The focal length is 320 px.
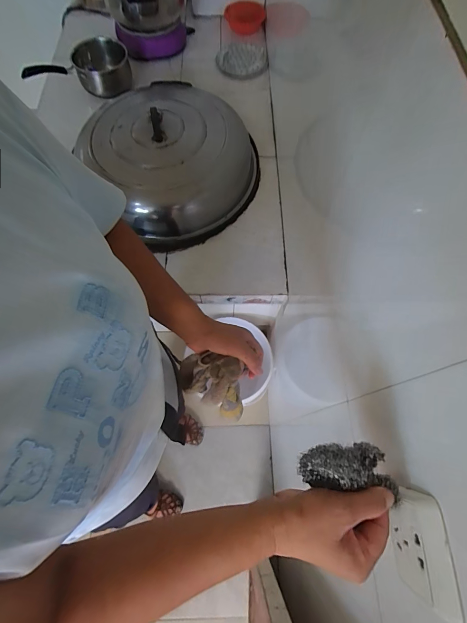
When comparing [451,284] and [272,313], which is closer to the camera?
[451,284]

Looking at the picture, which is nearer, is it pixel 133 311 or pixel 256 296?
pixel 133 311

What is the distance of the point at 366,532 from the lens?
27.9 centimetres

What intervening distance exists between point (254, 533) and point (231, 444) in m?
1.027

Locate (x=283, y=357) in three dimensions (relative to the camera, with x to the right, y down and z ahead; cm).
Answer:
(17.8, 16.5, 112.7)

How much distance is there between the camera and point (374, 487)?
287 millimetres

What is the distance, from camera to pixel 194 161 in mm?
869

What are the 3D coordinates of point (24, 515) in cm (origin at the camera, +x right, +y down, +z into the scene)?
(-13.3, 13.0, 20.2)

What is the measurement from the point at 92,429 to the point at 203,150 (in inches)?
32.48

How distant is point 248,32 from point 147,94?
616mm

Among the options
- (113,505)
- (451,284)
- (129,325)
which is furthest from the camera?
(451,284)

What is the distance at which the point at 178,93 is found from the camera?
0.934 meters

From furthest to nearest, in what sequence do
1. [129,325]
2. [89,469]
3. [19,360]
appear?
[129,325], [89,469], [19,360]

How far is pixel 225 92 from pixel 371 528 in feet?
4.412

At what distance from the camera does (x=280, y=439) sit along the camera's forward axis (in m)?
1.191

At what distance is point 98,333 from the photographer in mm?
253

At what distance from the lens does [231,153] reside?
92.3cm

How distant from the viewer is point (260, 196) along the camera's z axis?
998 millimetres

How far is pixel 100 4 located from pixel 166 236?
1.033 m

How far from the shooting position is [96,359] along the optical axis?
254 mm

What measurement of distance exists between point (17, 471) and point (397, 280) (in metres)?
0.975

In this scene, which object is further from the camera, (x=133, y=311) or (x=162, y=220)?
(x=162, y=220)

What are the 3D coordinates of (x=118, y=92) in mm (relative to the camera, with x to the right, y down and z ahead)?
(-379, -722, 1049)
